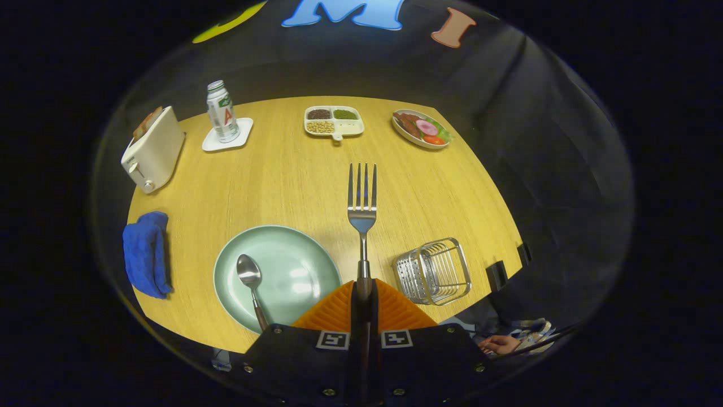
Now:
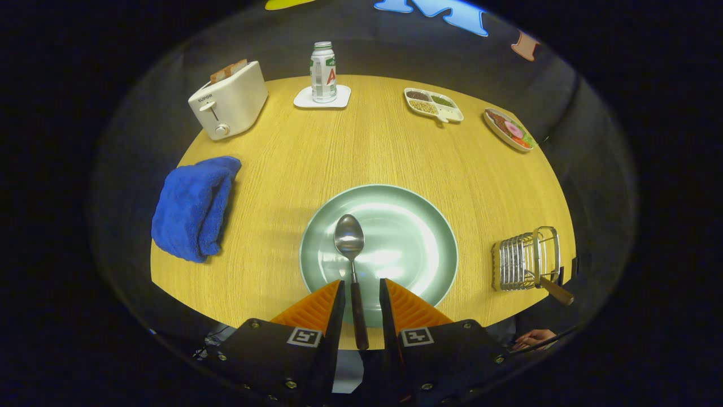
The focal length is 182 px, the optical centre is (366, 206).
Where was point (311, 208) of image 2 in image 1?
[220, 250]
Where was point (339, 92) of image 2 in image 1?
[241, 128]
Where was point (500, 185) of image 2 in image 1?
[404, 195]
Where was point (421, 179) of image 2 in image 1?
[307, 208]
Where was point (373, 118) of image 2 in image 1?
[268, 151]
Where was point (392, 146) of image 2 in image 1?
[281, 179]
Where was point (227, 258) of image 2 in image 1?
[178, 294]
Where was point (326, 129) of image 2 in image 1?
[227, 171]
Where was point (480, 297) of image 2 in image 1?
hidden
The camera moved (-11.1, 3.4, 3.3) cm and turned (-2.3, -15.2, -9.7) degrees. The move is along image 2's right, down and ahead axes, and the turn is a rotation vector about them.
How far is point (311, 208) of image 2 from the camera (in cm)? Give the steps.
Same point in image 1: (220, 250)
Lens distortion: too large to triangulate
Estimated depth ≈ 24.7 cm
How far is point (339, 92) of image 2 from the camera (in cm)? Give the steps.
Same point in image 1: (241, 128)
Lens distortion: too large to triangulate
Estimated depth ≈ 37.2 cm
